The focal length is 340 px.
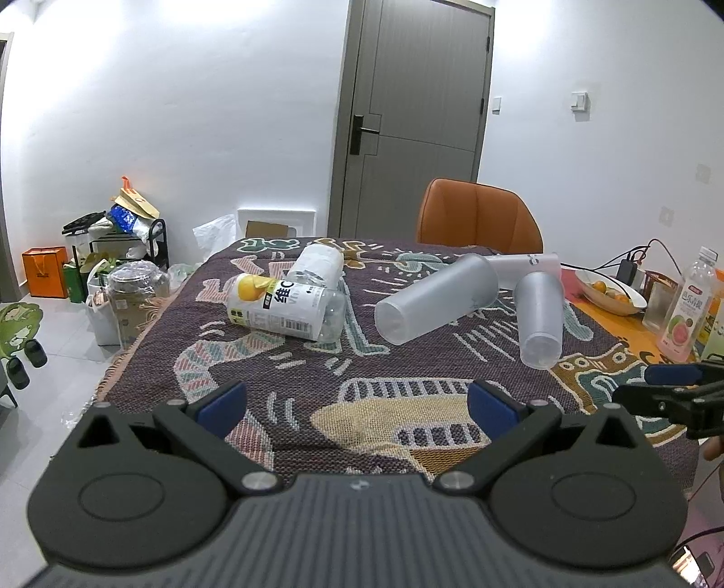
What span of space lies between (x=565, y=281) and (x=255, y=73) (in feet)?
5.793

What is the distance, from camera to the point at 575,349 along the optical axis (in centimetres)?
40.8

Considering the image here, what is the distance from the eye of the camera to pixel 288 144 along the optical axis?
1.685 m

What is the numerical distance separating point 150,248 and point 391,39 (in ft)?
5.885

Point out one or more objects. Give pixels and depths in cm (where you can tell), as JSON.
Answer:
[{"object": "large cup", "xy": [437, 299], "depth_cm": 41.0}, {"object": "orange chair", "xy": [478, 217], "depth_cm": 105.0}, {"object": "juice bottle", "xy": [688, 308]}]

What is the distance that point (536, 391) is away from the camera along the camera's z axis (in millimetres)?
331

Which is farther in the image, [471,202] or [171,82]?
[171,82]

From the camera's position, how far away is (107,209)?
5.328 feet

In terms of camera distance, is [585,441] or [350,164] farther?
[350,164]

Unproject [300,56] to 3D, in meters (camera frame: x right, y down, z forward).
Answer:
(-0.314, -1.335, 1.455)

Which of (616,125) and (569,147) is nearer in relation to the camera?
(616,125)

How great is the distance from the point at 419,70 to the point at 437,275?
1735mm

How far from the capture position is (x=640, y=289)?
0.666 m

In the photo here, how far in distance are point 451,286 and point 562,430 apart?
35.8 centimetres

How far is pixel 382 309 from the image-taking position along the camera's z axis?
0.393 meters

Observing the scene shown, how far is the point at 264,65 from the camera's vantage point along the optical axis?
1445 mm

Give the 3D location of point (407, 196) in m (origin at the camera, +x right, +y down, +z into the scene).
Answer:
(0.291, -0.625, 1.921)

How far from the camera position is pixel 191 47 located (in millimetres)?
1301
